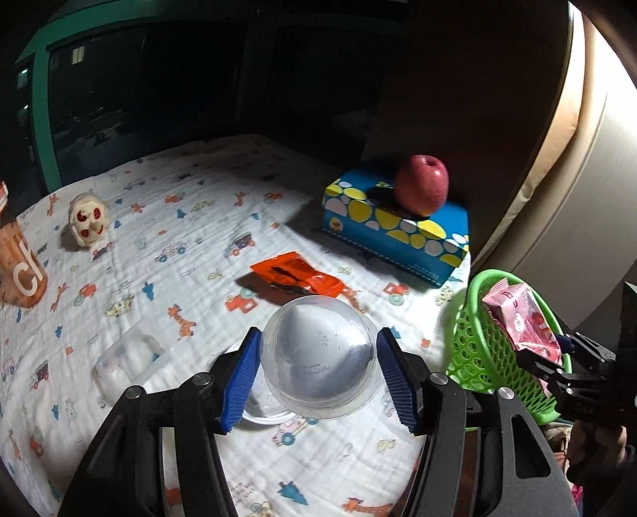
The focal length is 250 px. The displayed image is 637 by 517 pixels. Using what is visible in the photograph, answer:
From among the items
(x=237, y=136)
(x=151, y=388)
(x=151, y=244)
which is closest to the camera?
(x=151, y=388)

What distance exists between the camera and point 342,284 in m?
0.325

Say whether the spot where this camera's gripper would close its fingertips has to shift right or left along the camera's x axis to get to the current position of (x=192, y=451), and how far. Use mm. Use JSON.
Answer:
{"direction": "left", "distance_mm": 30}

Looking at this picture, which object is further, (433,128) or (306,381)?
(433,128)

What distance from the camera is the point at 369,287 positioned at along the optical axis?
333 mm

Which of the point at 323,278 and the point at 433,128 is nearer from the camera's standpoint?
the point at 323,278

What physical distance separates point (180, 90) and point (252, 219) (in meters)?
0.460

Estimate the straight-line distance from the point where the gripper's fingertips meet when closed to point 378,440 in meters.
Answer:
0.156

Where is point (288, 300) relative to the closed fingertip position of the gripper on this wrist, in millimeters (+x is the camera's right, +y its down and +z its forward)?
(-36, 2, 169)

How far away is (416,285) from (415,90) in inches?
13.51

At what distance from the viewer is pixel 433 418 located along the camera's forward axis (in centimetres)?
6.1

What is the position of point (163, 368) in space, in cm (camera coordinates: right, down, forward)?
(-16.2, 10.3, 20.6)

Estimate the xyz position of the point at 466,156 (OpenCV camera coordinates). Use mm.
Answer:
(261, -201, 341)

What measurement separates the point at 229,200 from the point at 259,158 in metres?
0.217

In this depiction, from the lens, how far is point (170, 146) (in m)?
0.523

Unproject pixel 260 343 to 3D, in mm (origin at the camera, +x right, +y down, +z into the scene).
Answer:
(-27, 34, 110)

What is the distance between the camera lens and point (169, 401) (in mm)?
63

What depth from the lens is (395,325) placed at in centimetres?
29.1

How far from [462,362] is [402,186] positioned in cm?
24.9

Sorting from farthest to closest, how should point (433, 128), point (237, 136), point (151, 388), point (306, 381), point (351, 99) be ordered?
point (237, 136)
point (351, 99)
point (433, 128)
point (151, 388)
point (306, 381)

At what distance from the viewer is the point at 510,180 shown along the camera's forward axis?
12.20 inches

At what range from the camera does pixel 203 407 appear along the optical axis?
0.062 metres

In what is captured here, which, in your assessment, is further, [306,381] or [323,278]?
[323,278]

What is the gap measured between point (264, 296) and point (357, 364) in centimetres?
21.4

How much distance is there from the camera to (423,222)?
1.031ft

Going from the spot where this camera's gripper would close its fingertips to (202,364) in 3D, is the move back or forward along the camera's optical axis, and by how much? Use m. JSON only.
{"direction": "forward", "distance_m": 0.091}

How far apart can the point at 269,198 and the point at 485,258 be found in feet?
2.886
